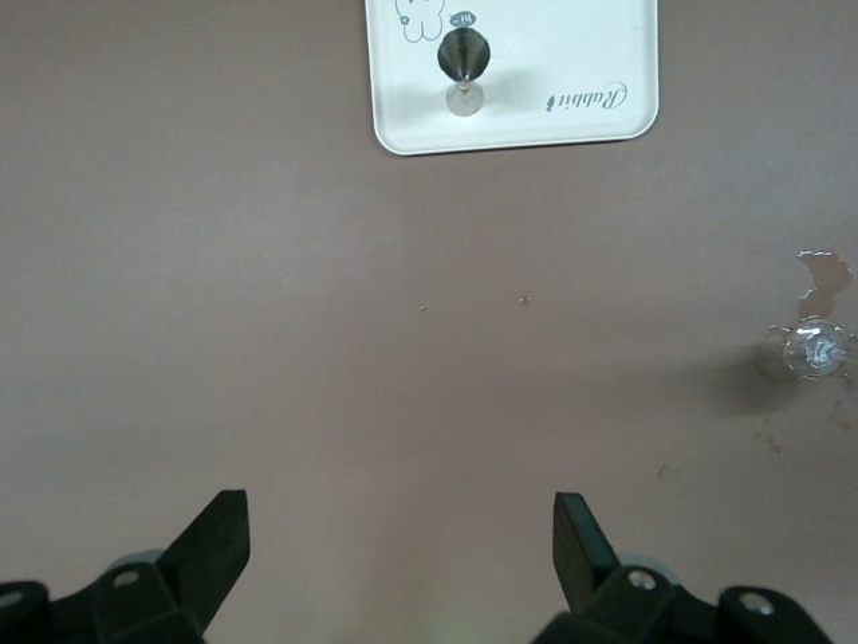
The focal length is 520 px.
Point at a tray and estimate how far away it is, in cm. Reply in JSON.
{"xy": [590, 79], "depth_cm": 56.0}
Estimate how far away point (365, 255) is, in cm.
59.8
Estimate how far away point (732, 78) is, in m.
0.554
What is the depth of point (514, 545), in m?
0.633
